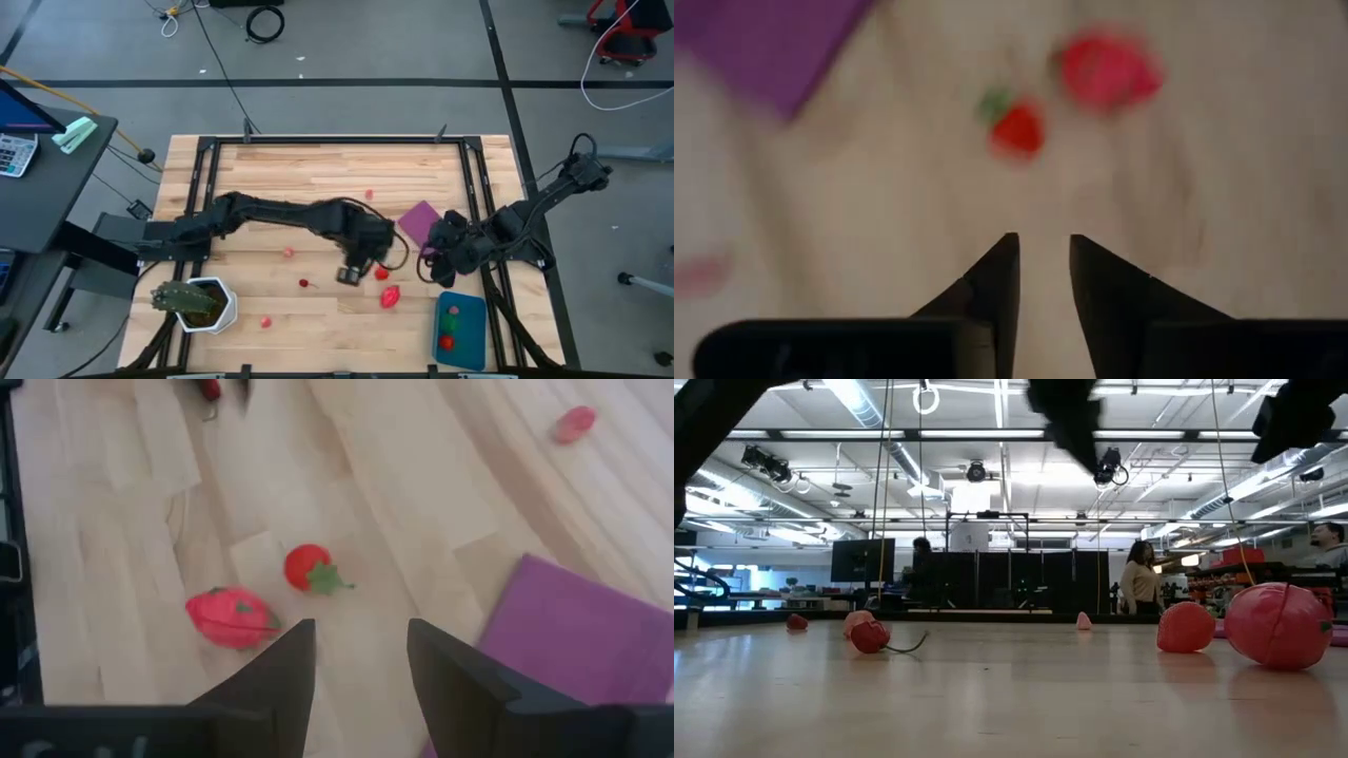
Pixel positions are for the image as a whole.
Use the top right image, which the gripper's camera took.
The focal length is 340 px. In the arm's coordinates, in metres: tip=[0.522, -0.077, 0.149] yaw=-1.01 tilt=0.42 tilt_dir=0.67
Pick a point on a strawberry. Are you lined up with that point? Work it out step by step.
Strawberry: pixel (1016, 129)
Going straight down, the gripper lands at: (1037, 231)
Error right in the image ≈ -0.014 m
Error up in the image ≈ 0.069 m
Image right, in the arm's axes = (cos(yaw), sin(yaw)) = (cos(-1.01), sin(-1.01)) = (0.532, -0.847)
Image up, in the arm's axes = (-sin(yaw), cos(yaw)) = (0.847, 0.532)
Move = error right * image right + error up * image up = -0.014 * (0.532, -0.847) + 0.069 * (0.847, 0.532) = (0.051, 0.049) m
Goal = tip + move = (0.522, -0.077) + (0.051, 0.049) = (0.573, -0.028) m
Distance to move = sqrt(0.051^2 + 0.049^2) = 0.071 m
Lined up (within 0.02 m)? 0.071 >= 0.02, so no
